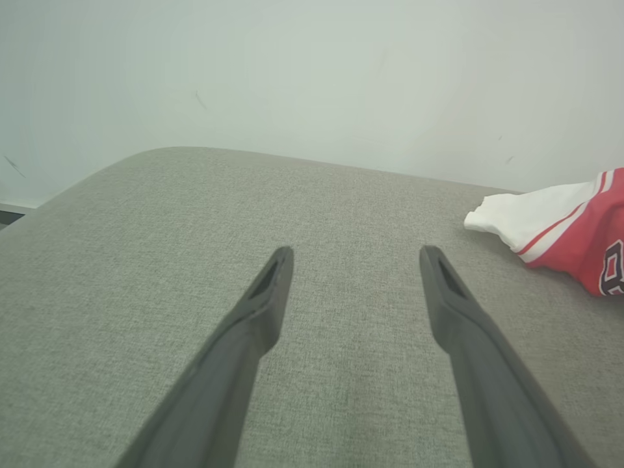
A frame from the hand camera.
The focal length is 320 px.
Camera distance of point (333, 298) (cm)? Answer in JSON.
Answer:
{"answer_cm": 22.1}
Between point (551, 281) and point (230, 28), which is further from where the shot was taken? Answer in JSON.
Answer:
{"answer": "point (230, 28)"}
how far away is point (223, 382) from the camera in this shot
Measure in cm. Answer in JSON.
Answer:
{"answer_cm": 6.6}
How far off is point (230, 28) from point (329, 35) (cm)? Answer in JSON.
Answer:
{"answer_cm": 16.3}
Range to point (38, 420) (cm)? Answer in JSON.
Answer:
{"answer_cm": 16.3}
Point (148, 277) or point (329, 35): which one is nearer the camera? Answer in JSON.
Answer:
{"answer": "point (148, 277)"}
